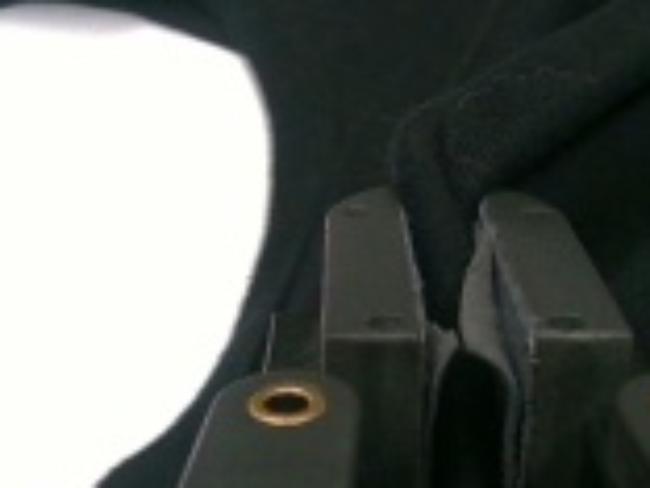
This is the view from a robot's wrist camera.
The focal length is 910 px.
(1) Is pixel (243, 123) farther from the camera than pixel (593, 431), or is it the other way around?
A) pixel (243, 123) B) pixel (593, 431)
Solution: A
